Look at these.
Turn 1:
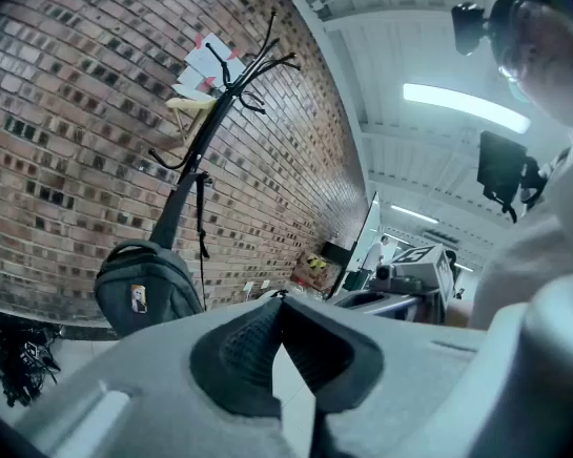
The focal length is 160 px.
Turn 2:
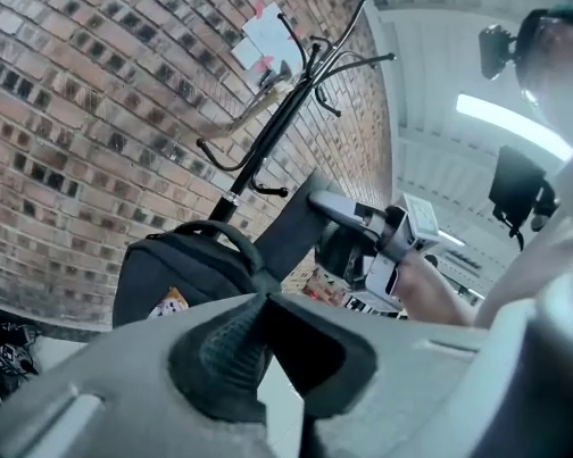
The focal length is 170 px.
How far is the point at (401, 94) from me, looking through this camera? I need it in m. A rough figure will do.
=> 1.55 m.
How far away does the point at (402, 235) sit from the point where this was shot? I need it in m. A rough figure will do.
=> 0.19 m.
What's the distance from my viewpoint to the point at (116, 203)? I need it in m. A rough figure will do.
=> 0.38 m.
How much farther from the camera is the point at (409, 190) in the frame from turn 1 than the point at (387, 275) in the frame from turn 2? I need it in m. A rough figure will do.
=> 2.72 m.
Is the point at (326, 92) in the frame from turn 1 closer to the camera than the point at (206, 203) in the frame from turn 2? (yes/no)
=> No.
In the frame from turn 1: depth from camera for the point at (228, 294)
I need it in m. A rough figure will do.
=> 1.15 m.
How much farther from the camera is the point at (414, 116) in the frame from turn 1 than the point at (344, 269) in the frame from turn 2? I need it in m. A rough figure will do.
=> 1.29 m.
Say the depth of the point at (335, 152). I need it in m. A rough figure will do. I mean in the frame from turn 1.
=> 1.66 m.
